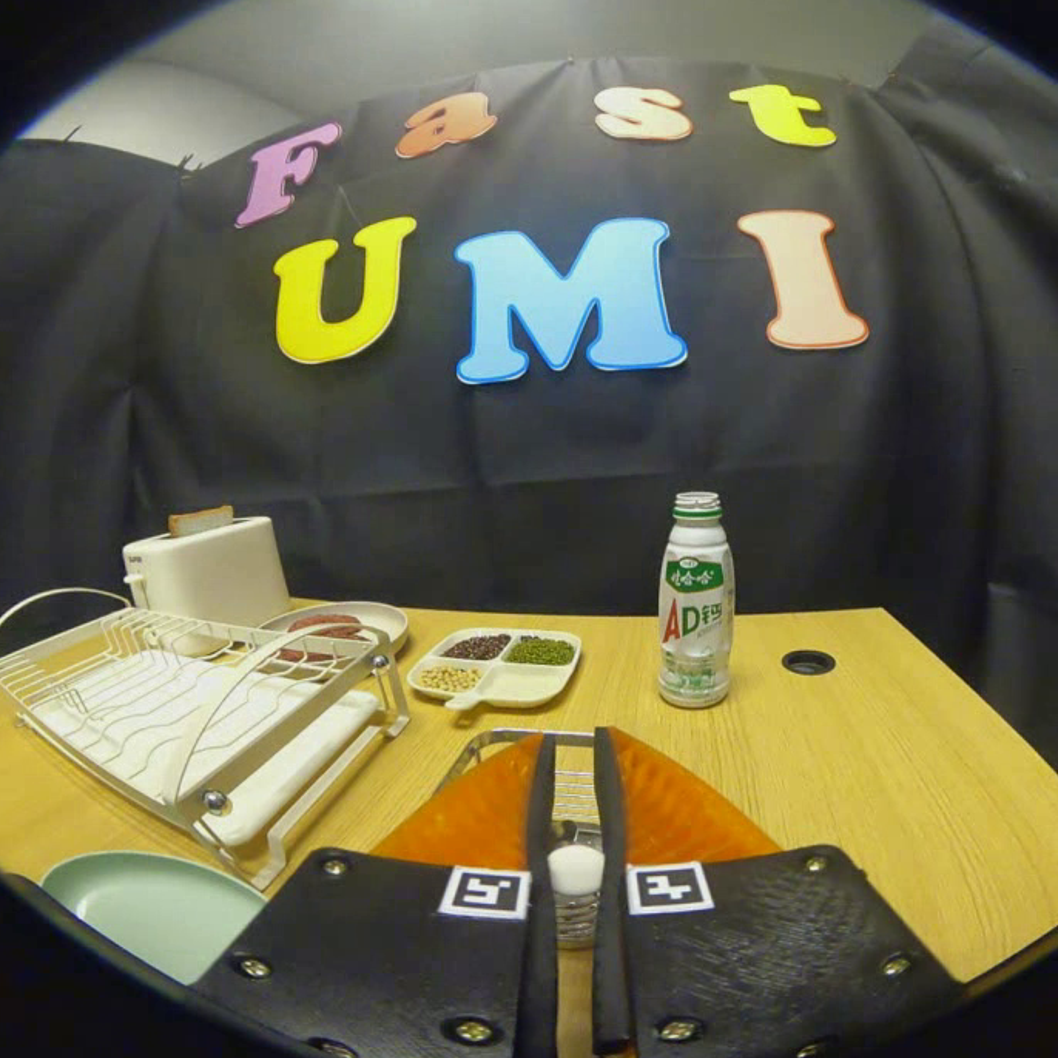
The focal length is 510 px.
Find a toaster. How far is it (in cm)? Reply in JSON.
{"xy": [204, 569], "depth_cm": 47.5}
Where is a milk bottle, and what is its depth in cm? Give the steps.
Location: (694, 599)
Opposite edges: (659, 599), (734, 599)
Apparent size = 734 - 659 = 75 px
Real size ≈ 5.9 cm
Depth = focal length × real size / apparent size = 510 × 5.9 / 75 = 40.1 cm
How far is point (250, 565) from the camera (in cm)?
56.2
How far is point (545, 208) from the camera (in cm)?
66.5
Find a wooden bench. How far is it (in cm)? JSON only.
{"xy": [907, 795], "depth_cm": 23.1}
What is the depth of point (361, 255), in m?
0.706
